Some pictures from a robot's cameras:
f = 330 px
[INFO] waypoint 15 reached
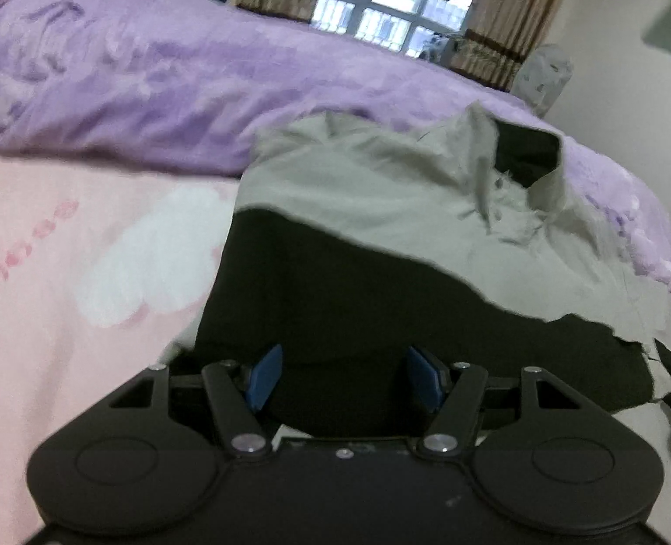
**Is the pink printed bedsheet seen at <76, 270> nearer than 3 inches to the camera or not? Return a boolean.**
false

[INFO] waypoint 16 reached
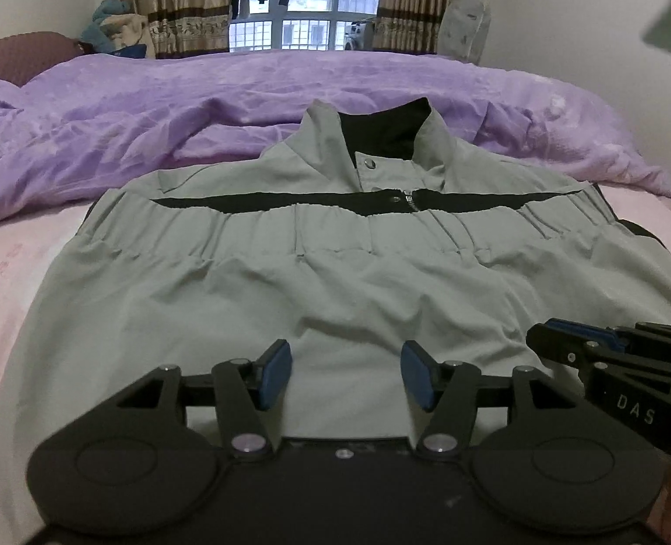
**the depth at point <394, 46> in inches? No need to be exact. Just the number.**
70

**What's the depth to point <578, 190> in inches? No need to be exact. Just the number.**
12

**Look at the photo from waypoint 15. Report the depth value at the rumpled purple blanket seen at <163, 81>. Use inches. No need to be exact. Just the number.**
10

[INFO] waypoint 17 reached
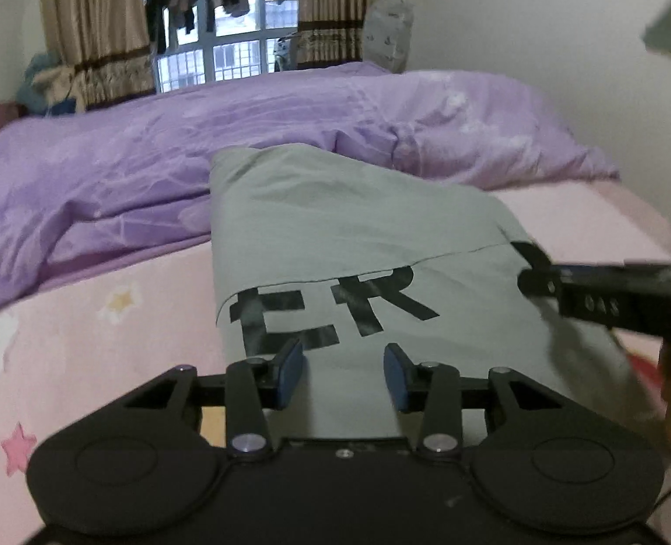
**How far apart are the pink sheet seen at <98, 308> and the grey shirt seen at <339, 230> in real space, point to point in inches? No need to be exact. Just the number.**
9

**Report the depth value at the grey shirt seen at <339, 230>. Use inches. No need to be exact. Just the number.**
9

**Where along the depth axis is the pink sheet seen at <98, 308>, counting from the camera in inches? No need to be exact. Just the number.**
9

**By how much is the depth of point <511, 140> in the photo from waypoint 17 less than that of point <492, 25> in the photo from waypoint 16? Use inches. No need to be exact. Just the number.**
43

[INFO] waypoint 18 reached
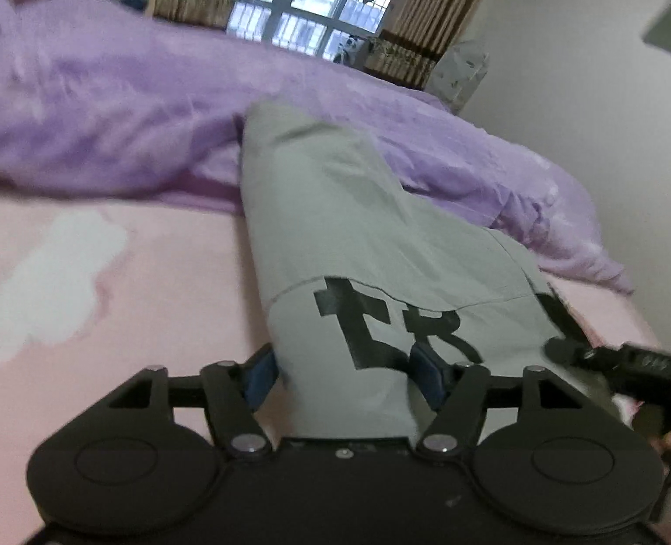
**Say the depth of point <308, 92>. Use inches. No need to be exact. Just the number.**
13

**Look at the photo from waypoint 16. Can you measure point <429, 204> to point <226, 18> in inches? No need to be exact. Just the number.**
83

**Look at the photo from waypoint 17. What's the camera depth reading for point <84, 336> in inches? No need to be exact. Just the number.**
8

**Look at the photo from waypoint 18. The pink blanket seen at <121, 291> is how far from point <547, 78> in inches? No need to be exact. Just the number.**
80

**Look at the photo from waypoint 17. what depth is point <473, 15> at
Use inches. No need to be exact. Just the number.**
45

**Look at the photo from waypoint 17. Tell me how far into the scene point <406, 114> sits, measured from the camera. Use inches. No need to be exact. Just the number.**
17

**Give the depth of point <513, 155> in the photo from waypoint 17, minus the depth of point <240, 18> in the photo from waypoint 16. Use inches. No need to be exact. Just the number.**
-77

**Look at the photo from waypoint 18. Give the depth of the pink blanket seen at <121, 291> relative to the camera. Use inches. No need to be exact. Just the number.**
6

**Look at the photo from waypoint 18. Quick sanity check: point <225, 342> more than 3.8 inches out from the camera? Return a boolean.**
true

